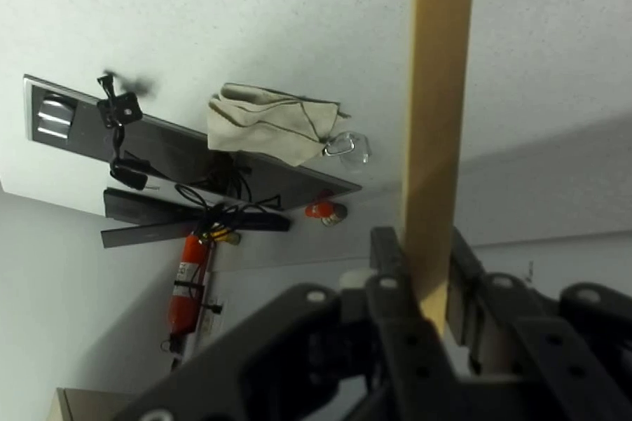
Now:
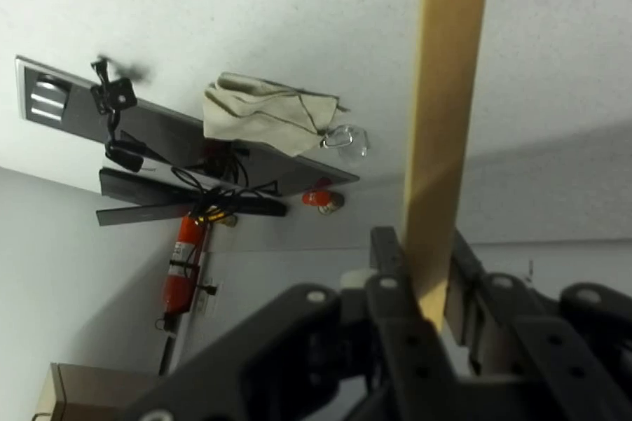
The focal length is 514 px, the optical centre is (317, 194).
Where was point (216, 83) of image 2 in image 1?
[219, 93]
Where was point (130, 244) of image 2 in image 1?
[135, 266]
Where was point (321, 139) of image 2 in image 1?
[323, 147]
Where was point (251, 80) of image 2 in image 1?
[253, 89]
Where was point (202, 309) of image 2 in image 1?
[208, 329]
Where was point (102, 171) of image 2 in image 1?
[106, 191]
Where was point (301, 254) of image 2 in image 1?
[306, 267]
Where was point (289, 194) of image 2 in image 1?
[291, 207]
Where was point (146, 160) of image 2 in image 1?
[150, 177]
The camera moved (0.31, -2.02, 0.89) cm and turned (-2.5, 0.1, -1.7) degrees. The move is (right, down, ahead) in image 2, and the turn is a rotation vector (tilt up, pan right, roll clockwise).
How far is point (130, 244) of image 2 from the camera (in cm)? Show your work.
Same point in image 1: (135, 266)
Lens distortion: small
Corrected for the turn = (135, 266) rotated by (2.5, -0.1, 1.7) degrees = (133, 238)
Disparity in y = 238 - 244 = -6 px, too small to triangulate
Depth by eye ~ 168.2 cm
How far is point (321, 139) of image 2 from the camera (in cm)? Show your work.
Same point in image 1: (323, 147)
Lens distortion: small
Corrected for the turn = (323, 147) rotated by (2.5, -0.1, 1.7) degrees = (324, 124)
Disparity in y = 124 - 139 = -15 px
Pixels from centre = 124 - 194 = -70 px
Depth = (focal length * move down - pixels from centre * move ahead) / disparity = (514 * (-2.02) - (-70) * 0.89) / (-15) = (-1038.28 - (-62.3)) / (-15) = -975.98 / (-15) = 65.1 cm
